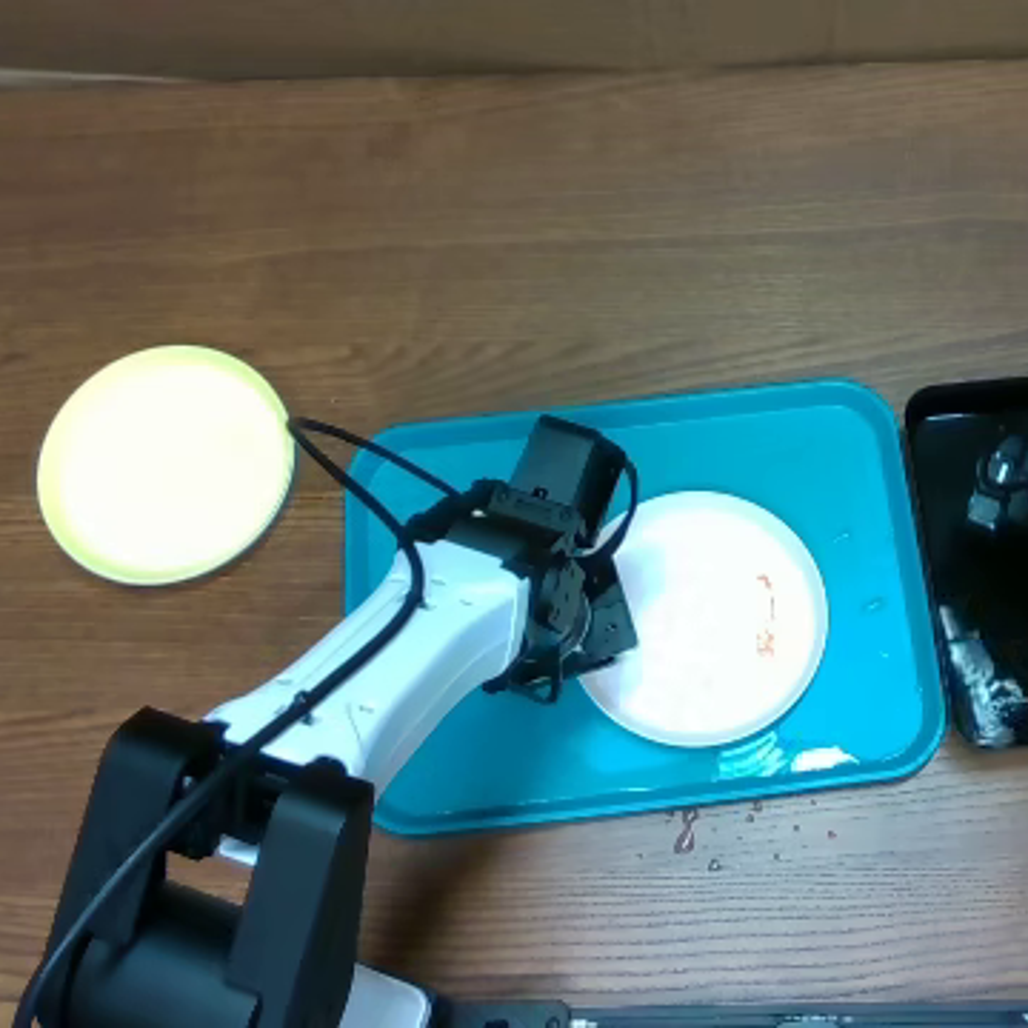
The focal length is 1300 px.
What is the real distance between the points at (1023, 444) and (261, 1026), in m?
0.594
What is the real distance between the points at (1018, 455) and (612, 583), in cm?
27.8
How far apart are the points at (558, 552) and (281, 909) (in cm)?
25.5
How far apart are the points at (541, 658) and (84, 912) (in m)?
0.348
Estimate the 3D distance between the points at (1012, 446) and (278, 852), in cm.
56.4
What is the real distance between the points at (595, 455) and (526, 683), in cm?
16.8
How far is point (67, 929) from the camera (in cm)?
44.6
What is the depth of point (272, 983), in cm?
43.5
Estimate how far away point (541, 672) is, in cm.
80.6
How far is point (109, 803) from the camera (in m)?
0.446
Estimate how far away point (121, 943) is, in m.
0.443
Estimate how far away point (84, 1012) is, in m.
0.445
